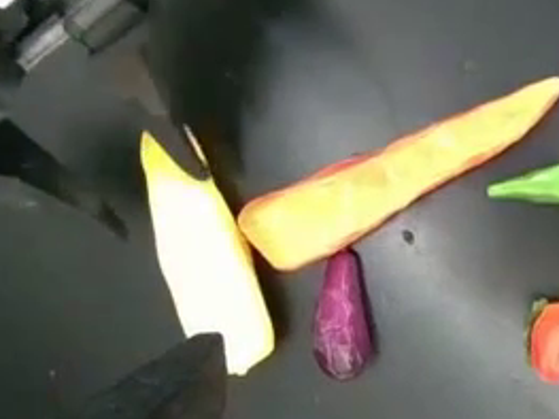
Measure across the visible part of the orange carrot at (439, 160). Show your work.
Actual size ~ 13.2 cm
Opposite edges: (255, 244), (545, 112)
Apparent size = sqrt((545 - 255)**2 + (244 - 112)**2) = 319 px
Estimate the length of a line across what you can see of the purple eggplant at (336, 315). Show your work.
Actual size ~ 2.2 cm
Opposite edges: (315, 319), (365, 312)
Apparent size = sqrt((365 - 315)**2 + (319 - 312)**2) = 50 px
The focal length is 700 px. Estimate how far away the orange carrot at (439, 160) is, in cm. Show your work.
Depth = focal length * actual size / apparent size = 700 * 13.2 / 319 = 29.0 cm
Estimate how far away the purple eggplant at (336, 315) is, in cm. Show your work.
Depth = focal length * actual size / apparent size = 700 * 2.2 / 50 = 30.8 cm
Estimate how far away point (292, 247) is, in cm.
29.2
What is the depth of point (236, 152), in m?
0.329
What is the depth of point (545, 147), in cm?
29.7
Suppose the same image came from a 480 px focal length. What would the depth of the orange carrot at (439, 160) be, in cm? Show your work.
Depth = focal length * actual size / apparent size = 480 * 13.2 / 319 = 19.9 cm
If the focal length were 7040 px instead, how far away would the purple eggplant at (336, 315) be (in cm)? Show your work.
Depth = focal length * actual size / apparent size = 7040 * 2.2 / 50 = 309.8 cm
